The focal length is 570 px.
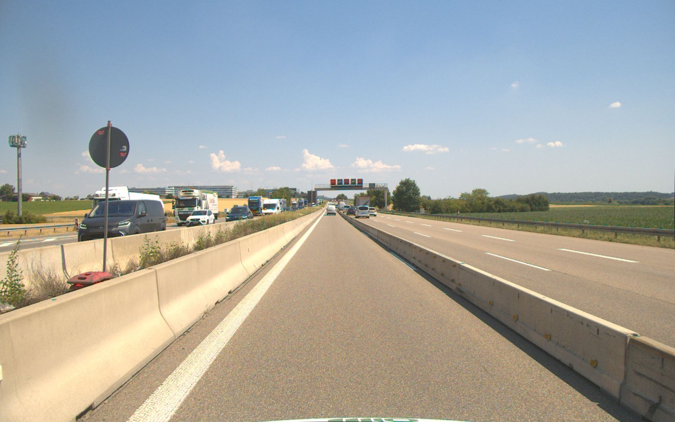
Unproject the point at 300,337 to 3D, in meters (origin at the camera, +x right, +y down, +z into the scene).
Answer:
(-0.51, 1.47, 6.79)

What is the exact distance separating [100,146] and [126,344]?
20.9 ft

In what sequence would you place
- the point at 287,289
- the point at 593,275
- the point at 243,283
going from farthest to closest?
the point at 593,275 → the point at 243,283 → the point at 287,289

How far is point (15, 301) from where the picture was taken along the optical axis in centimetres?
843

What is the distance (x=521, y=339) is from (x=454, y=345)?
2.84 feet

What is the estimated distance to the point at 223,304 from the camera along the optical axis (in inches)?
353

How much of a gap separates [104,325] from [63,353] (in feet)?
2.67

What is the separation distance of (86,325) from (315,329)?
3.21 metres

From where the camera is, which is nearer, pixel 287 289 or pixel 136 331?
pixel 136 331

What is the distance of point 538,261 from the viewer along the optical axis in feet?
56.1

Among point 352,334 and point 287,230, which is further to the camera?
point 287,230

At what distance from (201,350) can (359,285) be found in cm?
562

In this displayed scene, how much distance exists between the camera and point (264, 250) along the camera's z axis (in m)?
16.2

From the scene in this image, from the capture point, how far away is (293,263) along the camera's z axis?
15.6 metres

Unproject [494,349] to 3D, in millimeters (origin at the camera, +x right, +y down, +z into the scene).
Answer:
(1677, 1502, 6308)

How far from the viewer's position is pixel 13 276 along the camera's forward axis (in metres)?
8.79

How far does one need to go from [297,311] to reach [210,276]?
1612 millimetres

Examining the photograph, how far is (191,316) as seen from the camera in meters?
7.27

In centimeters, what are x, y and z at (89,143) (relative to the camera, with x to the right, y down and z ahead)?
(-467, -112, 1047)

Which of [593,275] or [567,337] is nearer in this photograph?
[567,337]

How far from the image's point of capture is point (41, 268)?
382 inches

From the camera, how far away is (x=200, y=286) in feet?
27.5

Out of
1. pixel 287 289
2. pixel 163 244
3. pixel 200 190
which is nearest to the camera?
pixel 287 289
